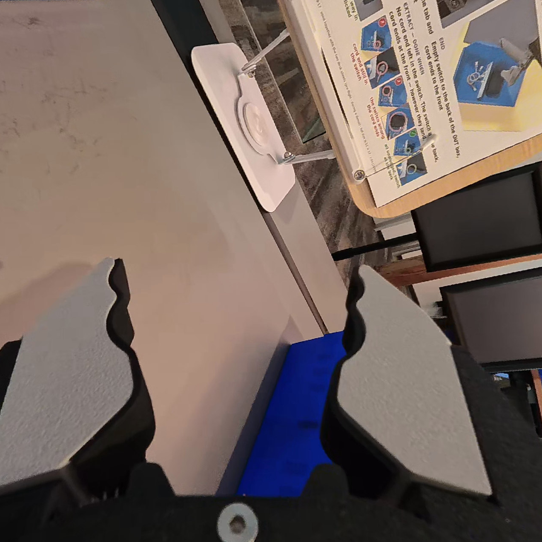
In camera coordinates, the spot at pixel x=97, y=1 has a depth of 0.31 m.
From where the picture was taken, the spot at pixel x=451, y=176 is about 0.44 m away.
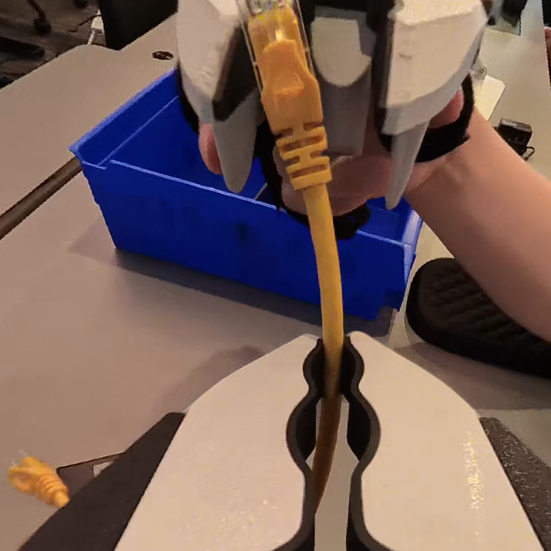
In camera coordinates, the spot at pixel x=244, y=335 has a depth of 0.43 m.
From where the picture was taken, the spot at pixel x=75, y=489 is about 0.32 m away.
